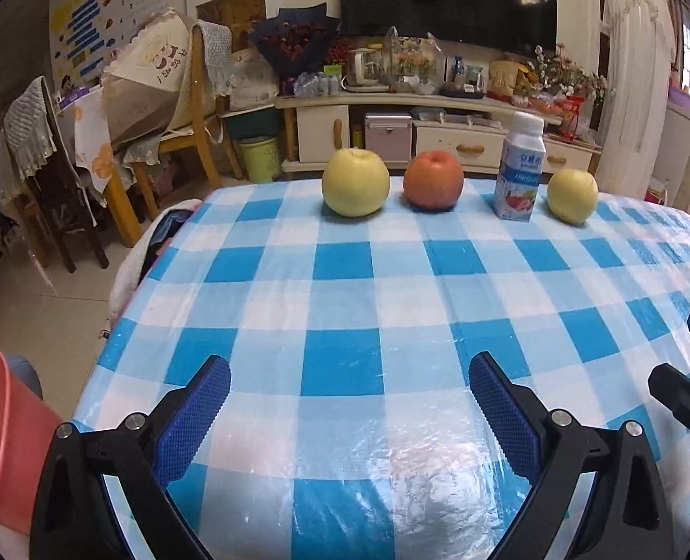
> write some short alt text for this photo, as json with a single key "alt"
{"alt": "a gripper reaching over a table with fruit and a bottle on it, in a cluttered room"}
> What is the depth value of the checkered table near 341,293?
256 mm.
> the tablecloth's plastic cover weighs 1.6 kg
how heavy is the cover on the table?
1.6 kg
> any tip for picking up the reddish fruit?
grip it gently so it doesn't bruise
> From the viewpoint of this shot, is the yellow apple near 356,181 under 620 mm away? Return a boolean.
True
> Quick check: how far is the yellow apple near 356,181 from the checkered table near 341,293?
126 mm.
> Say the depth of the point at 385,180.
319 mm.
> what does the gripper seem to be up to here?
it looks like it's getting ready to pick up one of the items on the table.
